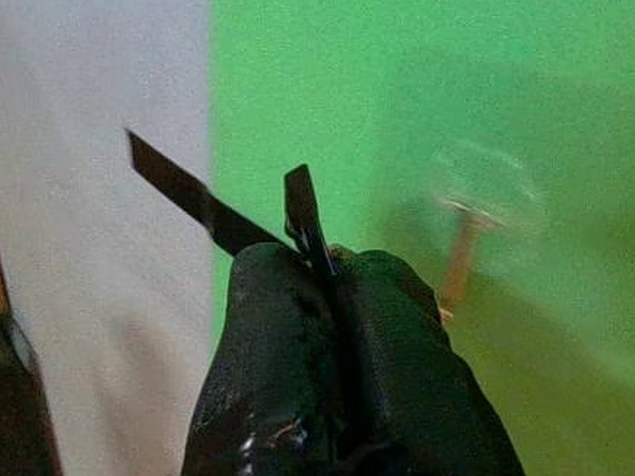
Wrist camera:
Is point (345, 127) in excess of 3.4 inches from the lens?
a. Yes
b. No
a
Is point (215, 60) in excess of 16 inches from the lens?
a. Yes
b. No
b
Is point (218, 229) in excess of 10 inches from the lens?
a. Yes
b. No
b
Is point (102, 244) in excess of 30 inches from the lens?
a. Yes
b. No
b
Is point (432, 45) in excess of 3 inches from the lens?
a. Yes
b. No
a
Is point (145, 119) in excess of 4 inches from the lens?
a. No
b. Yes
b
